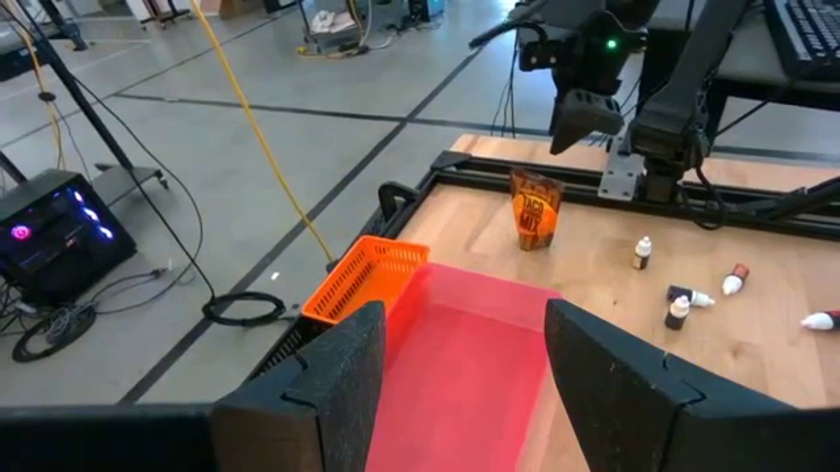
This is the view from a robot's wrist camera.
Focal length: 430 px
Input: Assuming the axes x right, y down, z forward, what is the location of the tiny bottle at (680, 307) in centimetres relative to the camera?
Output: (28.7, 7.5, 47.1)
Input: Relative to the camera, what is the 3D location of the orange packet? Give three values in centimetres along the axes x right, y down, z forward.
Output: (14.8, -6.8, 56.5)
